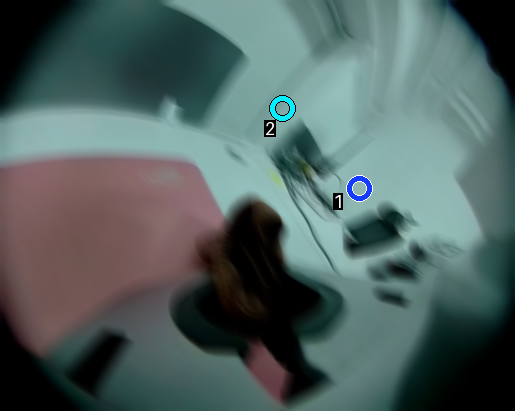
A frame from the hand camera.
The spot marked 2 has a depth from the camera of 60.2 cm.
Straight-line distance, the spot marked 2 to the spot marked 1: 130.0 cm.
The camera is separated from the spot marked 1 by 120.6 cm.
